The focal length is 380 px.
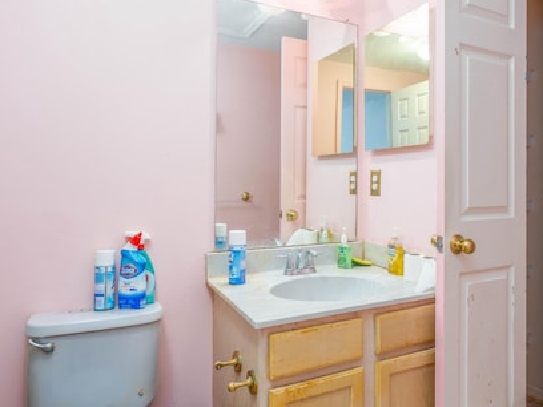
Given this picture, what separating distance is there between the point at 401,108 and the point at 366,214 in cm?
54

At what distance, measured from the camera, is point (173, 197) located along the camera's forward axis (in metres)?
1.51

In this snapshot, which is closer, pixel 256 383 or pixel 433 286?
pixel 256 383

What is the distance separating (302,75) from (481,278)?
3.72ft

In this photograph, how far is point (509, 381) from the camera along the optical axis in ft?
4.61

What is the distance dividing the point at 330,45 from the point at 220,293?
1.24m

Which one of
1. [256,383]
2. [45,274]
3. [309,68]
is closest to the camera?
[256,383]

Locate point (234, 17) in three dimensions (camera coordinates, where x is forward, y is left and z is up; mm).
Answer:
(1554, 151, 779)

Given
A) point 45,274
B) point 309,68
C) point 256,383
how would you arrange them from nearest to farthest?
point 256,383 < point 45,274 < point 309,68

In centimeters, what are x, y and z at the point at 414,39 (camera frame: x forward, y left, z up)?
(153, -60, 69)

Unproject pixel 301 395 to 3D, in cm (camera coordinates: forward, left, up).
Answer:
(117, -9, -57)

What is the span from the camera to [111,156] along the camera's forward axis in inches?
55.7

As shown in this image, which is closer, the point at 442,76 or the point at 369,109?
the point at 442,76

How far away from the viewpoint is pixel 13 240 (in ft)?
4.32

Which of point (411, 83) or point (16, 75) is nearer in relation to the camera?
point (16, 75)

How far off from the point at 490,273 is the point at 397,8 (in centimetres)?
117

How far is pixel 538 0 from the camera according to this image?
2.00 m

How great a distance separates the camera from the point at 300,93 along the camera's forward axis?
1763mm

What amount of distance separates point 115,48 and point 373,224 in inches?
52.4

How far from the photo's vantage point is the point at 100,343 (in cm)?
131

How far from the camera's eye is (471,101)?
124 centimetres

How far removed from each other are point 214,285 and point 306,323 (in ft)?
1.48
